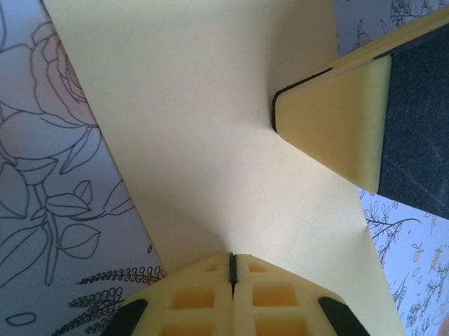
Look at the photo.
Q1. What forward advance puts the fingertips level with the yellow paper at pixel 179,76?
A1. Around 1.3 centimeters

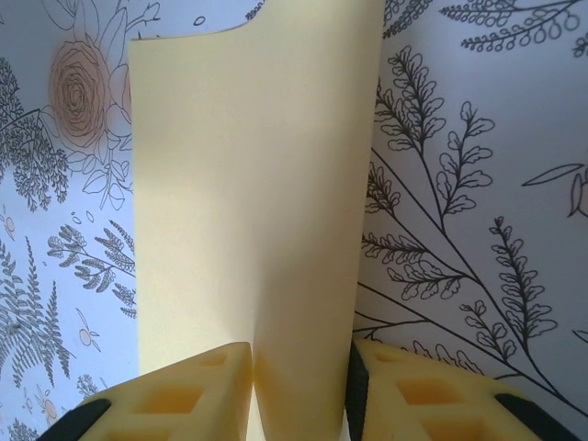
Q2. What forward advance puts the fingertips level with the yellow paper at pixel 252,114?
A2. Around 2.9 centimeters

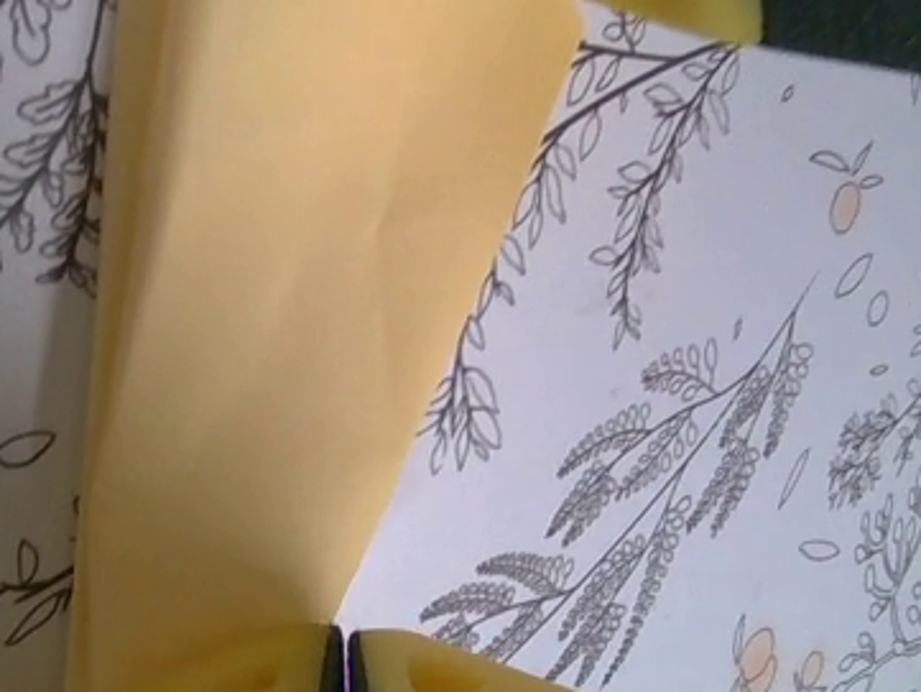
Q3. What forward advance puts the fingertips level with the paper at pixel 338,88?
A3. Around 2.5 centimeters

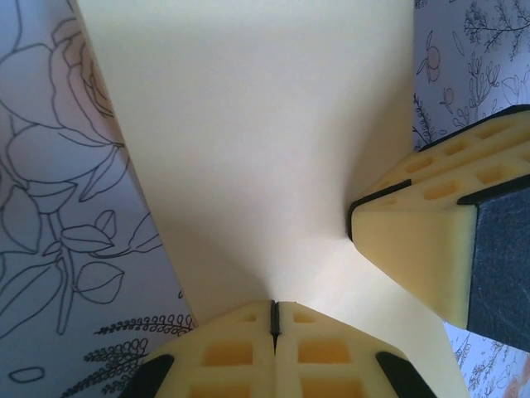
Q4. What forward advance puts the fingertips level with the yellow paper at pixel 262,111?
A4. Around 1.8 centimeters

